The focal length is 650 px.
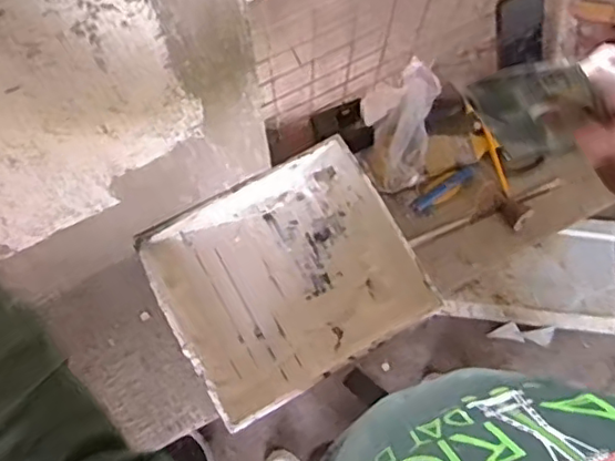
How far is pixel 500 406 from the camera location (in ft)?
1.388

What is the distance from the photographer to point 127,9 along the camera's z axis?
0.472 meters

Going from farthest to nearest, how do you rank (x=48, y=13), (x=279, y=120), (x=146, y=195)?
(x=279, y=120)
(x=146, y=195)
(x=48, y=13)

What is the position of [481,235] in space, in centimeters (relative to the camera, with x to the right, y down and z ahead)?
(25.8, 0.7, 95.1)

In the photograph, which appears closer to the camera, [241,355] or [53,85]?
[53,85]

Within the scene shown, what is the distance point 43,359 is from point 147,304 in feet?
1.897

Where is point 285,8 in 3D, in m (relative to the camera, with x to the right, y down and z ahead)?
(-0.033, -0.333, 0.971)

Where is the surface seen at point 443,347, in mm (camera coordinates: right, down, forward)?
(342, 293, 1610)

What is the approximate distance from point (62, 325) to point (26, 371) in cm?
59.8

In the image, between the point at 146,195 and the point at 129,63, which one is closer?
the point at 129,63

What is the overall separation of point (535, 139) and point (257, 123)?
1.114ft

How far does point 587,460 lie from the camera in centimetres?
29.9

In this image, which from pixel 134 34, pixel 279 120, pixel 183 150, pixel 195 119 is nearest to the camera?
pixel 134 34

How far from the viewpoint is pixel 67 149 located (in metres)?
0.604

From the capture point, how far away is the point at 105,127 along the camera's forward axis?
60.4 centimetres

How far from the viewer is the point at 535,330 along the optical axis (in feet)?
5.245

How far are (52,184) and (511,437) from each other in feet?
1.636

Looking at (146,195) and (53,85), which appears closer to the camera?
(53,85)

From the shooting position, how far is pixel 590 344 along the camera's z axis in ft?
5.241

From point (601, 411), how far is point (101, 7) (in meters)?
0.411

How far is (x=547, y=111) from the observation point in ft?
1.638

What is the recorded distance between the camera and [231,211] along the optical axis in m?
0.950

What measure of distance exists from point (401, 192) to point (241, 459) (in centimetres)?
87.4
